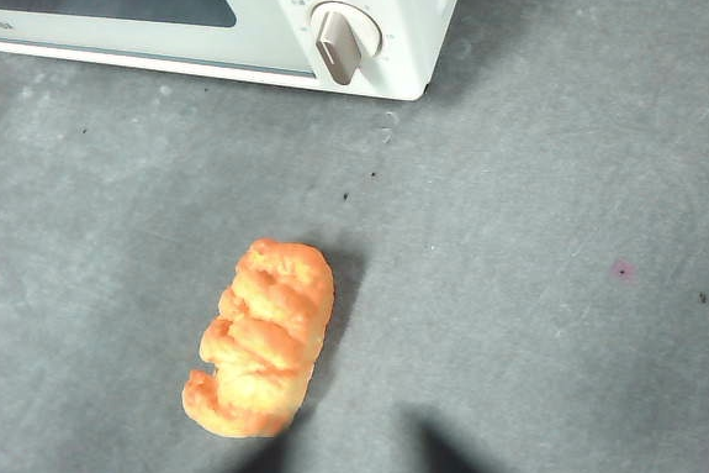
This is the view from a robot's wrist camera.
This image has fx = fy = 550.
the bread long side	105 millimeters
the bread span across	58 millimeters
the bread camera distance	280 millimeters
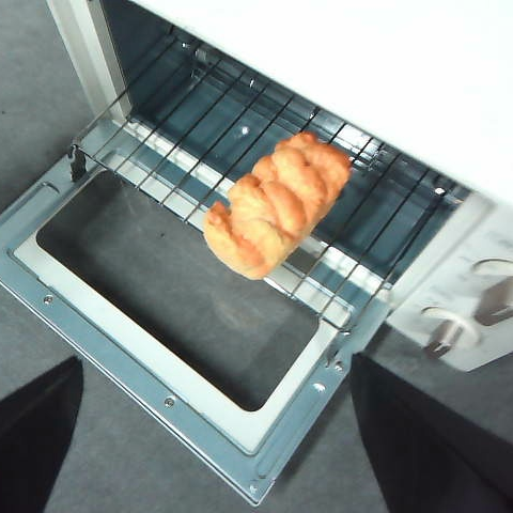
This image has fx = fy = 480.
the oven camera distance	256 millimeters
